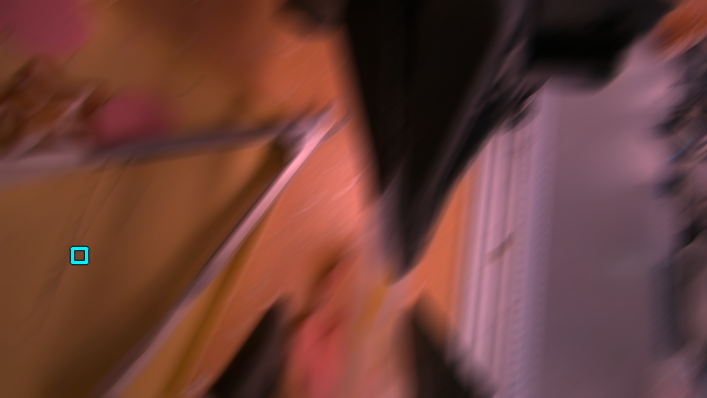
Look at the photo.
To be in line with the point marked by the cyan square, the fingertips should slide 0.156 m left.
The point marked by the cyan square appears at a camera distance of 0.157 m.
